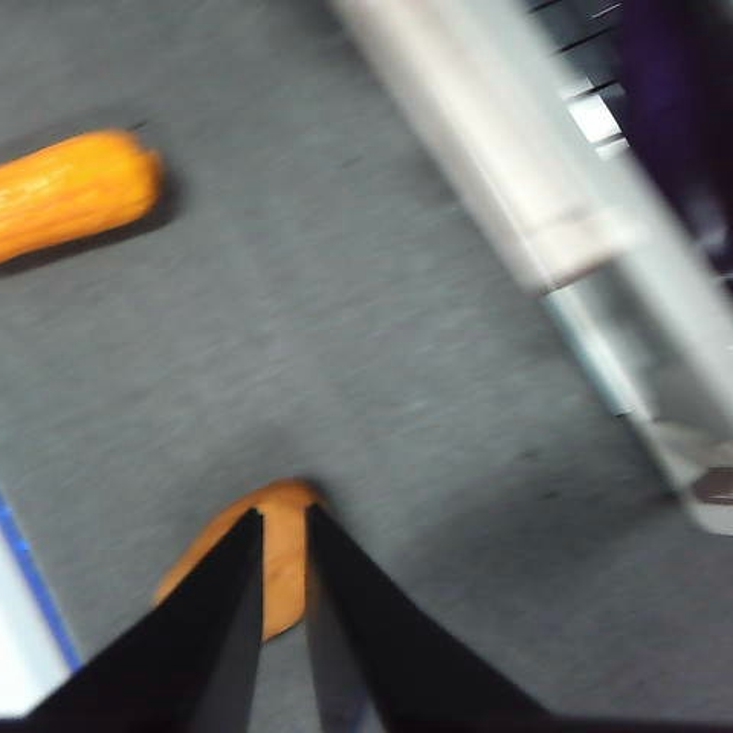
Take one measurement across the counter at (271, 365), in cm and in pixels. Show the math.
Real span ≈ 29.4 cm
Opposite edges: (36, 555), (463, 211)
Span in the image = √((463 - 36)² + (555 - 211)²) = 548 px
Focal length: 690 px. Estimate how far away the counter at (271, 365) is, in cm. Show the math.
Depth = focal length · real span / span in the image = 690 · 29.4 / 548 = 37.0 cm
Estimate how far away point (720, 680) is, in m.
0.367
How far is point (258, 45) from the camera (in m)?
0.399
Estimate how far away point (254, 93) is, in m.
0.393
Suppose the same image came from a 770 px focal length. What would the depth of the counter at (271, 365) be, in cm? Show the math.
Depth = focal length · real span / span in the image = 770 · 29.4 / 548 = 41.3 cm
